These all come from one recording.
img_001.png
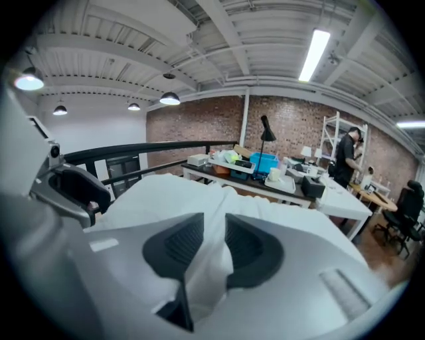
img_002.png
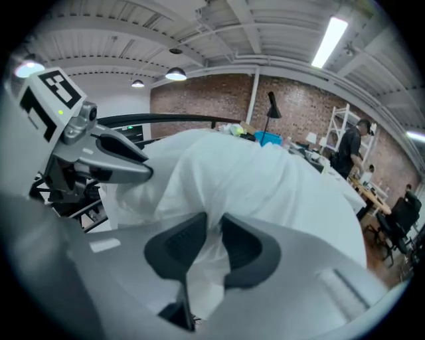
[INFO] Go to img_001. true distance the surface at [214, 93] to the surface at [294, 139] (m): 2.75
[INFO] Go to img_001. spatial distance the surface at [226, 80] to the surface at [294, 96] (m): 1.89
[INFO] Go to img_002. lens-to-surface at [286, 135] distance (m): 2.23
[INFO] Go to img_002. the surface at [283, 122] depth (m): 2.18
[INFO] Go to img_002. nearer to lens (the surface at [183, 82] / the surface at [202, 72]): surface at [202, 72]
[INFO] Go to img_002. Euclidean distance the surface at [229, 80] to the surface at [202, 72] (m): 1.12
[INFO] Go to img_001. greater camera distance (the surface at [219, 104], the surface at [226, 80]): surface at [219, 104]
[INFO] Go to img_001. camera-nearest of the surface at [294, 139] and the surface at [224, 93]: surface at [294, 139]
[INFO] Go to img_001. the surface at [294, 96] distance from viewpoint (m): 1.85
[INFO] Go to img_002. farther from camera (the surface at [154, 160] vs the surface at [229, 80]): surface at [229, 80]
